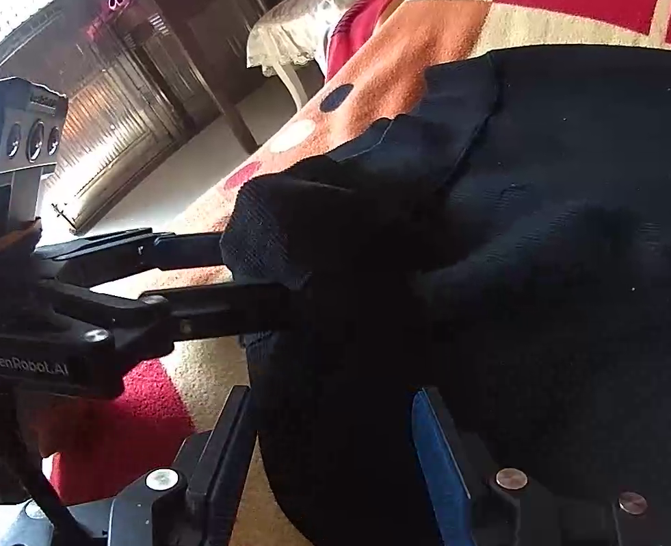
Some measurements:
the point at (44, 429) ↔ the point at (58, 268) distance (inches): 3.5
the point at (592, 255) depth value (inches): 4.5
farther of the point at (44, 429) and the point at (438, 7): point at (438, 7)
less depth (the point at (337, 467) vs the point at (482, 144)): point at (337, 467)
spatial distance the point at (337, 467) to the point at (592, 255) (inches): 4.0
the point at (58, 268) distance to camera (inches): 5.9
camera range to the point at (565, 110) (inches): 7.4
